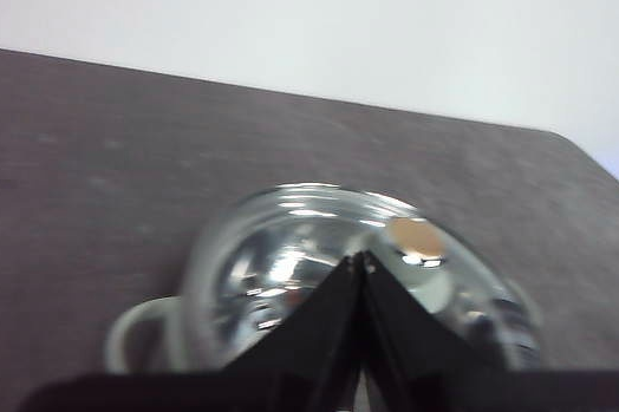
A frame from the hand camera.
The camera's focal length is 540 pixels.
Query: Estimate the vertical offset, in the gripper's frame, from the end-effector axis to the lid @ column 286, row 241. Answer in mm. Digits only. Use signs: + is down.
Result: 112
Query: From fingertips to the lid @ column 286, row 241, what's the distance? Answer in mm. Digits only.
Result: 249
